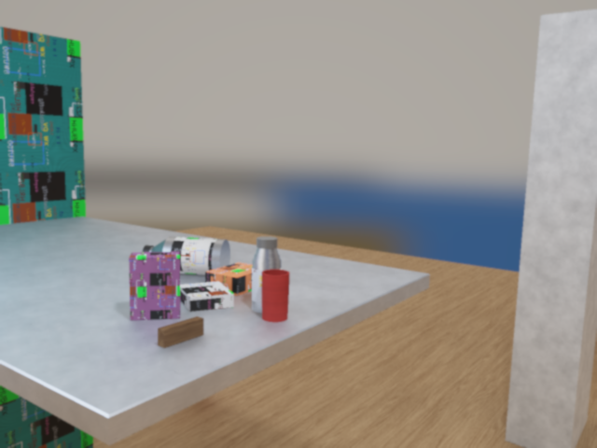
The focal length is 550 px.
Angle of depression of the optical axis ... 8°
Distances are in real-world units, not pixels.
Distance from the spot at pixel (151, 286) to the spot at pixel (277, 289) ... 17.0 centimetres
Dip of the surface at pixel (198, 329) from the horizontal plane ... 90°
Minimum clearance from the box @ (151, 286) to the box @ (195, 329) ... 6.5 centimetres
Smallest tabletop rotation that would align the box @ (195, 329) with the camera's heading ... 38°
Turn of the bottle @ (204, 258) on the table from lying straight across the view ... 10°
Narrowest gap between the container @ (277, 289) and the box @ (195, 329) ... 9.6 centimetres
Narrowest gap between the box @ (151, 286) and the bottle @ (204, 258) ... 18.8 centimetres
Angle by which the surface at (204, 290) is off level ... 0°
